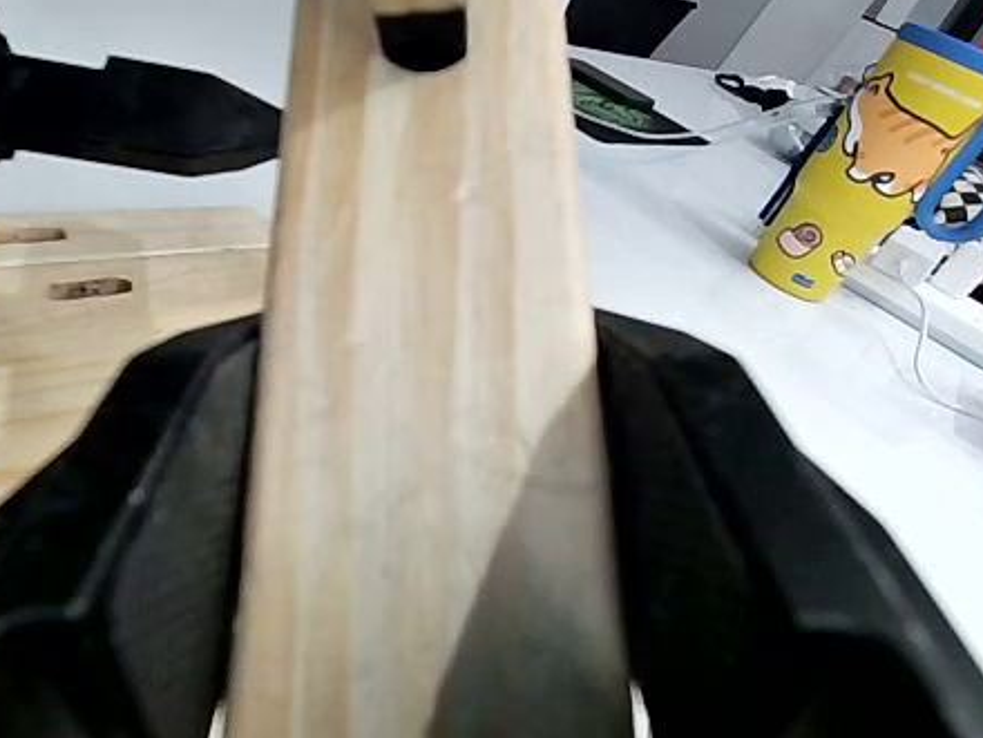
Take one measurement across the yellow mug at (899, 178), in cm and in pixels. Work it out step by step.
Physical size ≈ 13.3 cm
Endpoints: (829, 129), (981, 235)
Size in pixels = √((981 − 829)² + (235 − 129)²) = 185 px
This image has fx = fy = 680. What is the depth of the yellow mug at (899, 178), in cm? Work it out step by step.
Distance from the camera = focal length × physical size ÷ size in pixels = 680 × 13.3 ÷ 185 = 48.9 cm
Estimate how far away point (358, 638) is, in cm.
6.8
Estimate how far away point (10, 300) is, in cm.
23.6
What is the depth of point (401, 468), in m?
0.074
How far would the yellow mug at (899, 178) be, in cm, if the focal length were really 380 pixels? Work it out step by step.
Distance from the camera = focal length × physical size ÷ size in pixels = 380 × 13.3 ÷ 185 = 27.3 cm
